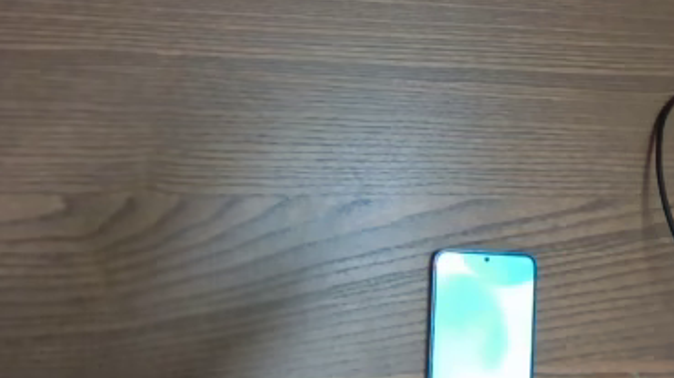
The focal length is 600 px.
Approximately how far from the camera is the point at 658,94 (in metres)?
0.443

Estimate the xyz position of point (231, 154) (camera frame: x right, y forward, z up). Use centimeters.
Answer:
(-6.7, 39.0, 2.1)

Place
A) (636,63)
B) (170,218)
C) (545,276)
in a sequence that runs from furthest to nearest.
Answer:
1. (636,63)
2. (545,276)
3. (170,218)

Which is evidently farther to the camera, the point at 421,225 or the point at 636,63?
the point at 636,63

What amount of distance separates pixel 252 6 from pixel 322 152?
10.5 cm

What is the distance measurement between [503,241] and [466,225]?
0.030 metres

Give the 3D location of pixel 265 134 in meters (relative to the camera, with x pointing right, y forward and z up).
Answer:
(-0.045, 0.395, 0.035)

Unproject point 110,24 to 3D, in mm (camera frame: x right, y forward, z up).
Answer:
(-139, 388, 101)

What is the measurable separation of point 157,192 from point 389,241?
15.1cm

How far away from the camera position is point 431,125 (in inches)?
16.23

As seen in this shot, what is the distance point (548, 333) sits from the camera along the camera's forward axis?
1.339 feet

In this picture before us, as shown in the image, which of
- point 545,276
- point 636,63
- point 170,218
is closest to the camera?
point 170,218

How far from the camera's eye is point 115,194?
14.83 inches

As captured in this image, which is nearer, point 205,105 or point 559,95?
point 205,105

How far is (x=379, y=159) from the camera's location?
1.325ft

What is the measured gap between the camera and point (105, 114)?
381 millimetres

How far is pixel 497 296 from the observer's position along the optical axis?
0.396m

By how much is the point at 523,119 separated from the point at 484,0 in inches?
3.53

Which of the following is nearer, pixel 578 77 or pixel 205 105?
pixel 205 105

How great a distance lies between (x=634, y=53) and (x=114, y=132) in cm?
37.6

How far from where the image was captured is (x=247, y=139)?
392 millimetres

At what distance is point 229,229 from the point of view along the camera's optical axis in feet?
1.260

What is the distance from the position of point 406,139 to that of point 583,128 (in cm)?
13.7
